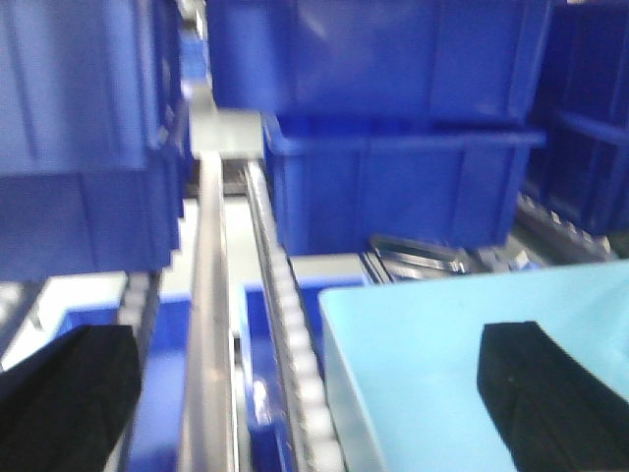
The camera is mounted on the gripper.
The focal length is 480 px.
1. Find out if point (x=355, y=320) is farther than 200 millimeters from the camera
Yes
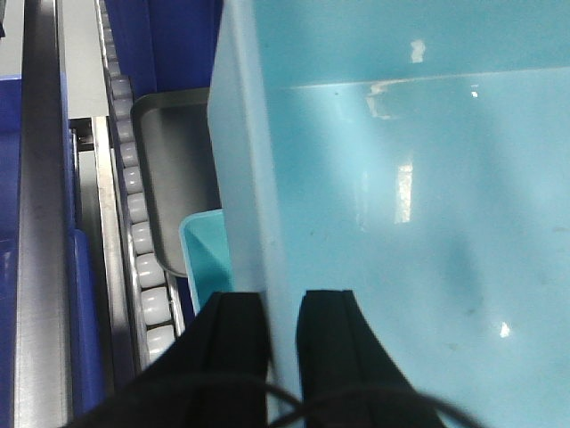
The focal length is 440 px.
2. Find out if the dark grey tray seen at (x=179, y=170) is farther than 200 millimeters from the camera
Yes
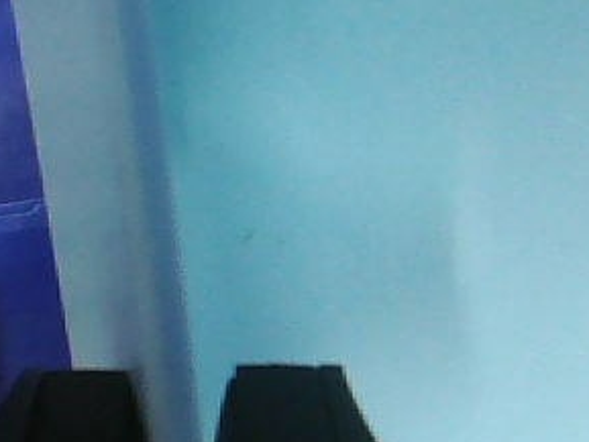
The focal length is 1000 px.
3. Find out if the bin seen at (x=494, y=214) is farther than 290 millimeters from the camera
No
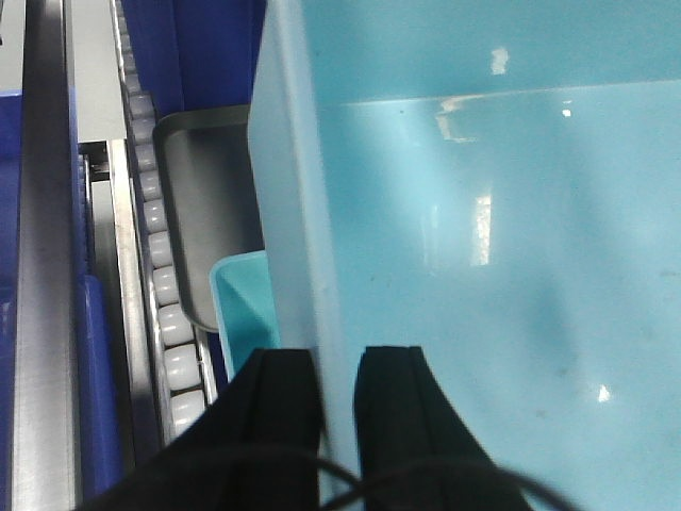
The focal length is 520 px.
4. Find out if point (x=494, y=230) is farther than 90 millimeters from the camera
Yes
